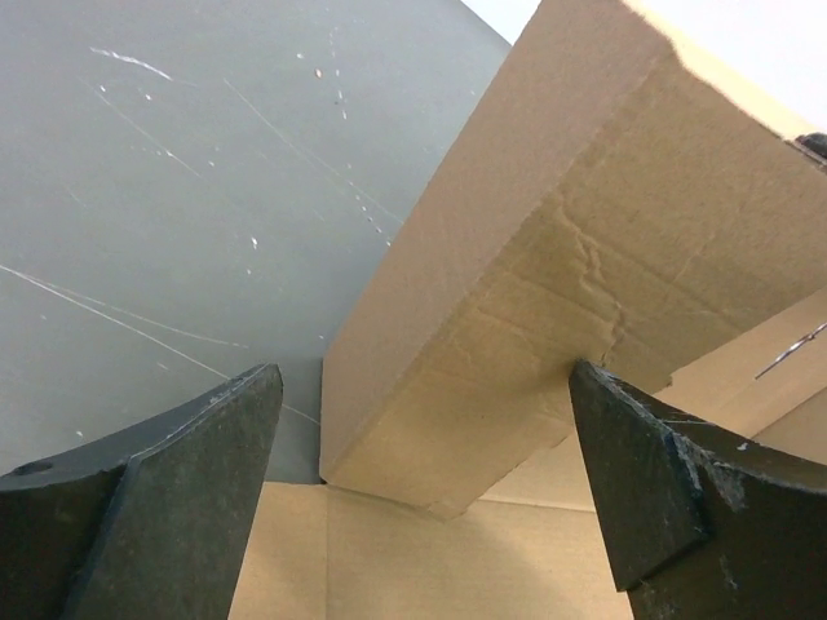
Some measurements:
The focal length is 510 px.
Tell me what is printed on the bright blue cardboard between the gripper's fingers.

The cardboard is brown, not blue, and no print is visible.

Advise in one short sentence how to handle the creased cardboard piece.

Grip it gently so the creased cardboard doesn't bend or crush further.

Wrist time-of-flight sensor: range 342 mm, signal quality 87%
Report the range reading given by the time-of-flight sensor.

342 mm

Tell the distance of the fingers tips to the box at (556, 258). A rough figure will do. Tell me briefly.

From the fingertips, the distance to the box at (556, 258) comes to 5 cm.

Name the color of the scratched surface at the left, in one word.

Gray

